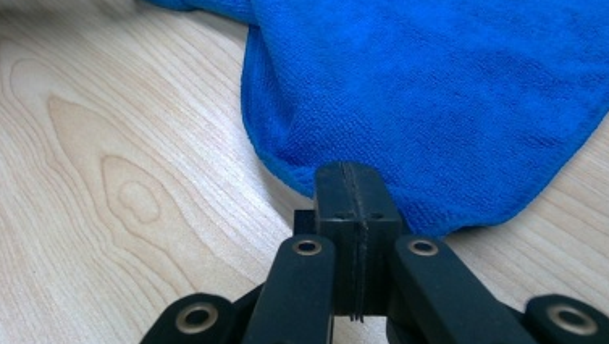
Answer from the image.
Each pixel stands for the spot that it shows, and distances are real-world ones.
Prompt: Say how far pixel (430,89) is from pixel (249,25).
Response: 4.2 in

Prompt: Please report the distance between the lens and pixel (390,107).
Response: 6.4 in

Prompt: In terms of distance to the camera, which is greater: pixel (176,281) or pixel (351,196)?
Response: Pixel (176,281)

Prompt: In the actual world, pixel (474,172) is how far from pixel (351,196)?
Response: 3.2 in

